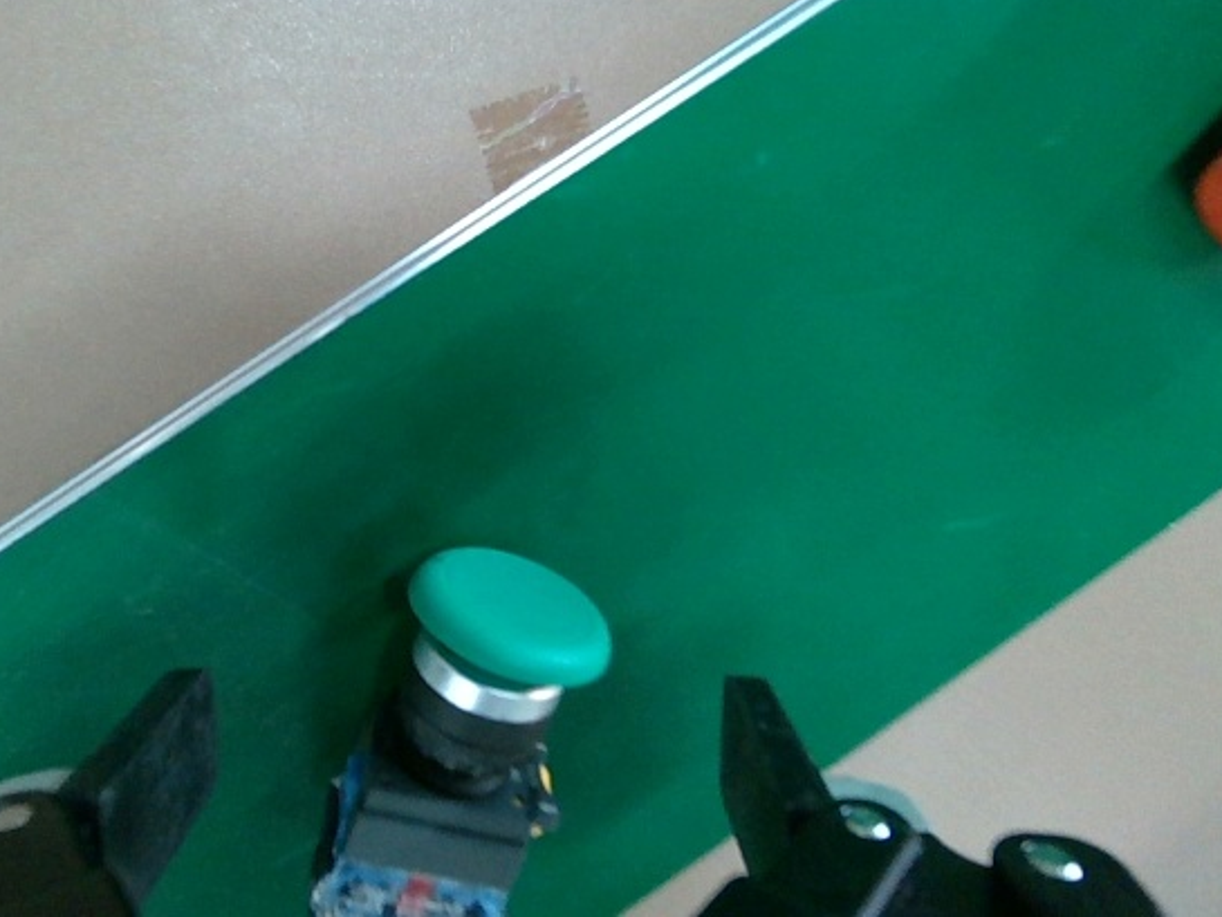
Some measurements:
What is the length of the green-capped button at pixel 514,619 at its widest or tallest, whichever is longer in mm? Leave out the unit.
38
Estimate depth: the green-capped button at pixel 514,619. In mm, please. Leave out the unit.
153
